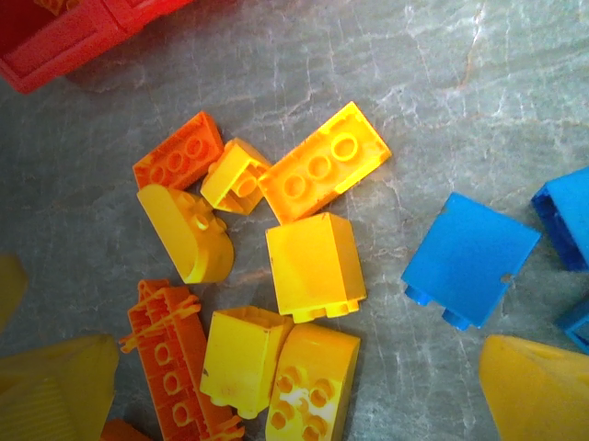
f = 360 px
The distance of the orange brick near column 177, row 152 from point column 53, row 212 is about 0.147 m.
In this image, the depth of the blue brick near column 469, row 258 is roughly 0.127 m.
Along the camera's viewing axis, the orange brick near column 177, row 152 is 0.221 m out.
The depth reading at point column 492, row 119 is 0.158 m.
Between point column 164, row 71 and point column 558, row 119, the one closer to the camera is point column 558, row 119.
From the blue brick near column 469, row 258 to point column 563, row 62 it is 0.097 m.
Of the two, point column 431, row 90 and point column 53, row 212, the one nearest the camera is point column 431, row 90.
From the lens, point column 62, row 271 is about 0.276 m away.
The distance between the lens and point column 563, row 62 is 0.149 m.
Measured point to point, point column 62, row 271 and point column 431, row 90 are 0.287 m apart.
